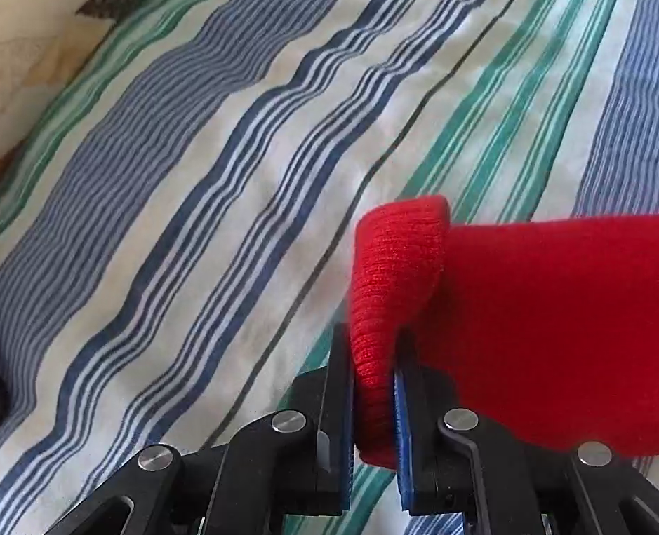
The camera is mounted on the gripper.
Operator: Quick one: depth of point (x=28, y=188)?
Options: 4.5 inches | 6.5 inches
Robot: 6.5 inches
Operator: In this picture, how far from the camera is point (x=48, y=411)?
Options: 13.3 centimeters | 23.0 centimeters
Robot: 13.3 centimeters
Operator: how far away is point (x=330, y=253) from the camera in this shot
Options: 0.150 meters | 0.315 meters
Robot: 0.150 meters
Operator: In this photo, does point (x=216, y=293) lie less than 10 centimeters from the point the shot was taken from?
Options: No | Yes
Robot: No
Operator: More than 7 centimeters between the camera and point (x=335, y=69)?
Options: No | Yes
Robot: Yes
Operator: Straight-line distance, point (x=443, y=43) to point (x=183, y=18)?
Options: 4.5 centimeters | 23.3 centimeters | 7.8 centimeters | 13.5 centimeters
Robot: 13.5 centimeters
